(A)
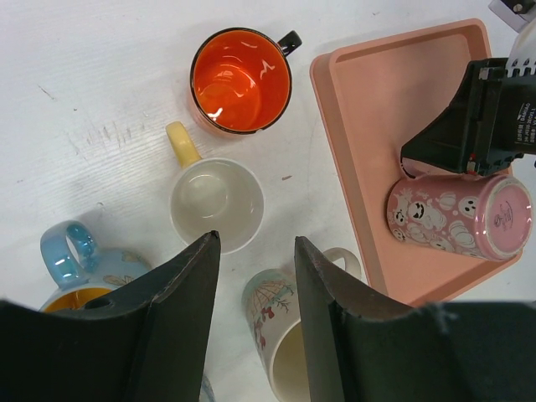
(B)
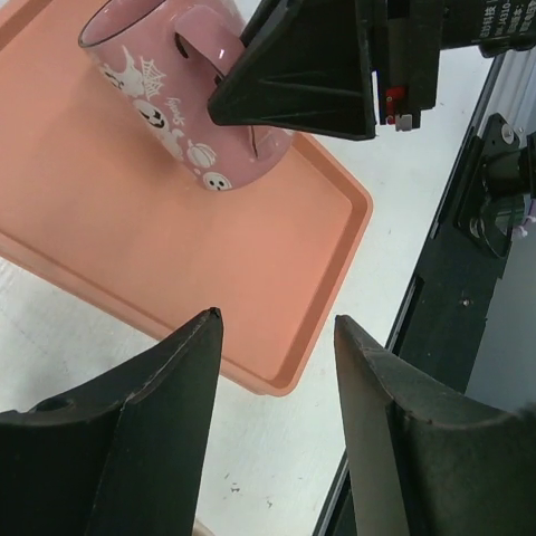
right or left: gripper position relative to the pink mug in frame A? left
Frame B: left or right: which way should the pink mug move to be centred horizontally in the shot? right
